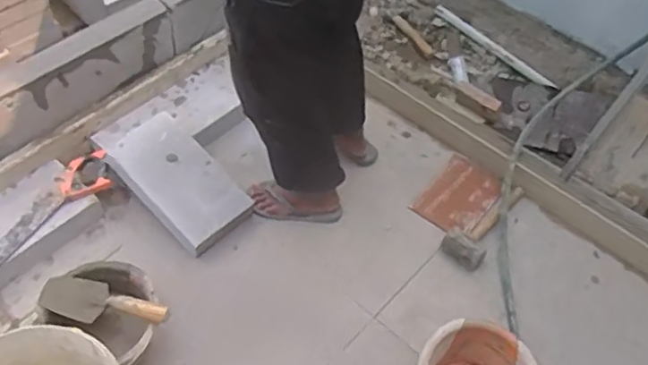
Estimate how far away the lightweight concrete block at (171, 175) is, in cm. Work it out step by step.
Opposite edges: (132, 129), (227, 233)
Actual span ≈ 36.7 cm
Apparent span = √((227 − 132)² + (233 − 129)²) = 141 px
Focal length ≈ 620 px
Distance = focal length × actual span / apparent span = 620 × 36.7 / 141 = 161.4 cm
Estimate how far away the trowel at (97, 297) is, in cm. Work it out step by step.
Opposite edges: (40, 291), (167, 318)
Actual span ≈ 27.4 cm
Apparent span = √((167 − 40)² + (318 − 291)²) = 130 px
Distance = focal length × actual span / apparent span = 620 × 27.4 / 130 = 130.7 cm
